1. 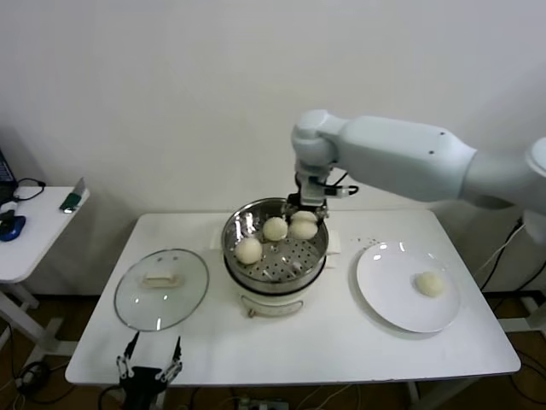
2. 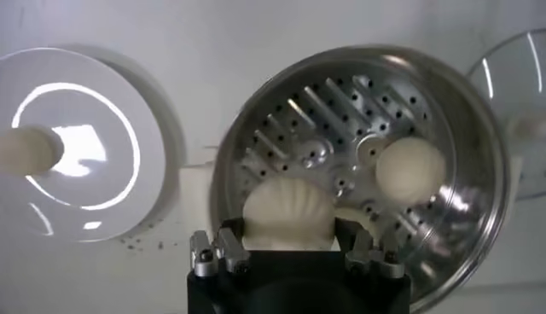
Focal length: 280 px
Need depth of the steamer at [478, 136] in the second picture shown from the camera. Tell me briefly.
28.8 centimeters or so.
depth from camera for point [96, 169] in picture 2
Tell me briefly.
Its depth is about 47.8 centimeters.
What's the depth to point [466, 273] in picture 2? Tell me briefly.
Close to 29.9 centimeters.
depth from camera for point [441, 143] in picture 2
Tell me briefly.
It's 33.6 centimeters away.
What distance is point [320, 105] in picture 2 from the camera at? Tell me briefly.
Estimated at 32.1 centimeters.
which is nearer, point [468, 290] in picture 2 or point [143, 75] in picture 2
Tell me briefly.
I'd say point [143, 75] in picture 2.
